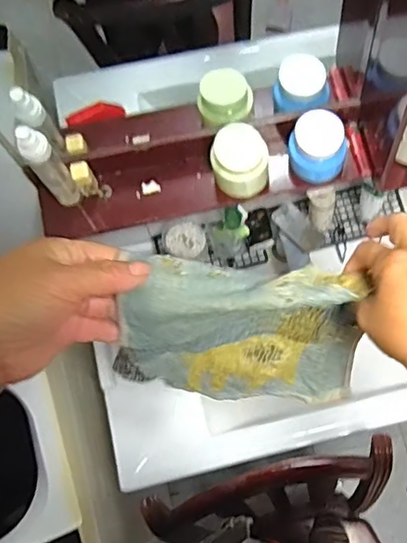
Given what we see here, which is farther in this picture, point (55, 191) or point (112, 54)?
point (112, 54)

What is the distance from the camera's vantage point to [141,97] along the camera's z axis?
133.1 centimetres

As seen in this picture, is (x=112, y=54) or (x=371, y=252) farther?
(x=112, y=54)

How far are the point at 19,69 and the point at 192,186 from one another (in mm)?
673

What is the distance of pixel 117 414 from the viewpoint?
3.416 ft

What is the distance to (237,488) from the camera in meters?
0.872

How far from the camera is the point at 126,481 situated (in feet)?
3.281

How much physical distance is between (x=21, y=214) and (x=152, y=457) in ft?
1.649

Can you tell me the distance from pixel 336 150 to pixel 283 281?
1.529 feet

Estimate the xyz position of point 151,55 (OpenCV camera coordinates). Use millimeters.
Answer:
(-106, -497, 1400)

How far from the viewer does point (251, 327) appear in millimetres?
465

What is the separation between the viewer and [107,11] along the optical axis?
1.329 metres

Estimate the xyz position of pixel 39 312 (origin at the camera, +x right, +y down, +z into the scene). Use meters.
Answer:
(-0.090, 0.026, 0.330)

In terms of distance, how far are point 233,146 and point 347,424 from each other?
569mm

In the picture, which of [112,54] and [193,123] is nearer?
[193,123]

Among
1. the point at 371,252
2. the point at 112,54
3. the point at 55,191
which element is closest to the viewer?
the point at 371,252

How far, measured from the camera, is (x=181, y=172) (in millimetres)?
877

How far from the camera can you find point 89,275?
33.8 cm

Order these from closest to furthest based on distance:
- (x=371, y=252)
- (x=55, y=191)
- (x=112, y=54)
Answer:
(x=371, y=252)
(x=55, y=191)
(x=112, y=54)

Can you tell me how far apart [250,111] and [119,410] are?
58.3 centimetres

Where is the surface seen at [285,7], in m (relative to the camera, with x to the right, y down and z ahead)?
(0.352, -1.043, 2.311)

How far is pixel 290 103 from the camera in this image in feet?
2.770

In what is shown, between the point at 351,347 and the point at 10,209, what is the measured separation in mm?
737
